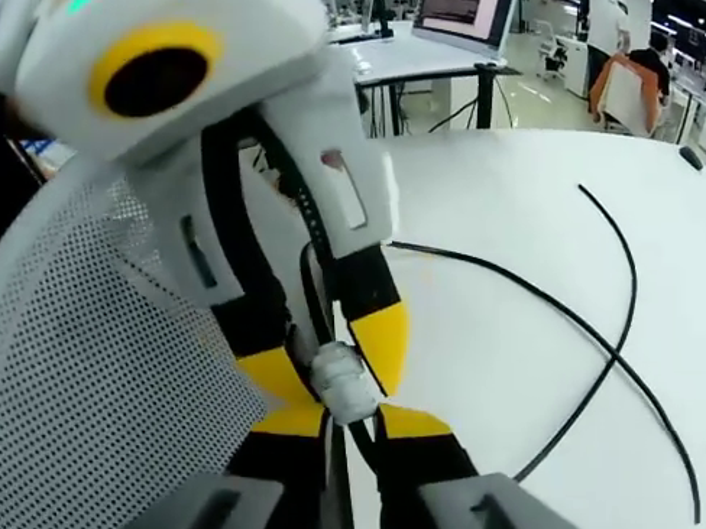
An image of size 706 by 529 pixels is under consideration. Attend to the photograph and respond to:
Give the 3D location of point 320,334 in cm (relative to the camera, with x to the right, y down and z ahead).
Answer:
(-1.3, 2.8, 12.0)

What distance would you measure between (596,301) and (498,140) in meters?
0.34

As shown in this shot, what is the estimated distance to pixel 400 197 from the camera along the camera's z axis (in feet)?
1.27

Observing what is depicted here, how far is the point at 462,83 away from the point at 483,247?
83.68 inches

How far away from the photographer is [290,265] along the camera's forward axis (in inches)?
4.42

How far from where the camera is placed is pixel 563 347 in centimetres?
22.3

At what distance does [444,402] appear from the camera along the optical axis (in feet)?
0.71

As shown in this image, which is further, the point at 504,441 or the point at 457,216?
the point at 457,216

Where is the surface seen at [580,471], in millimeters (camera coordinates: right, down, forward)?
(181, 164, 148)

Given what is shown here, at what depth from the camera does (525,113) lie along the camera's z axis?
238.2 centimetres

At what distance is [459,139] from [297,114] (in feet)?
1.58

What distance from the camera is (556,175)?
391mm

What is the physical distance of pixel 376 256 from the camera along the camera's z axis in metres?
0.10

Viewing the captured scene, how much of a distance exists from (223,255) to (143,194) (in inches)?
1.38

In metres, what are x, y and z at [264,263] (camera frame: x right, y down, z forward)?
(-0.031, 0.000, 0.104)

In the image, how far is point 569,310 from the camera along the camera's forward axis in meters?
0.24

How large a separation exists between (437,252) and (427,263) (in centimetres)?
2.0

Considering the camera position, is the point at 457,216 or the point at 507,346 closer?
the point at 507,346

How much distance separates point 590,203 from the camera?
342mm

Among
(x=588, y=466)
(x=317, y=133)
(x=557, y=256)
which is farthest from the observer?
(x=557, y=256)

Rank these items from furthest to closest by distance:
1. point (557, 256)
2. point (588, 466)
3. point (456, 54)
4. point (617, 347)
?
point (456, 54), point (557, 256), point (617, 347), point (588, 466)

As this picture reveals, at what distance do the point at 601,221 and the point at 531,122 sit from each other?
8.655 ft

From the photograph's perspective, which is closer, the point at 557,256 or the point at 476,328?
the point at 476,328
